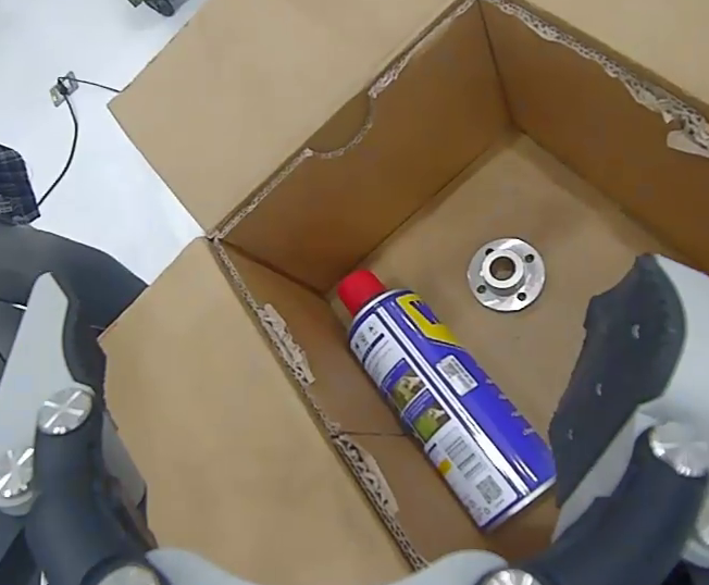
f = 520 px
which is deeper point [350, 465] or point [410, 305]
Farther: point [410, 305]

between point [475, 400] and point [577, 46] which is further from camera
Point [475, 400] is deeper.

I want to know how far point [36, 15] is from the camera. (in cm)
Approximately 200.5 cm.

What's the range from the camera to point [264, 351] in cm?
Somewhere near 28.2 cm.

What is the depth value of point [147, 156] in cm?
It's roughly 33.7 cm from the lens.

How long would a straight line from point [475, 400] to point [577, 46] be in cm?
That's roughly 20.9 cm.

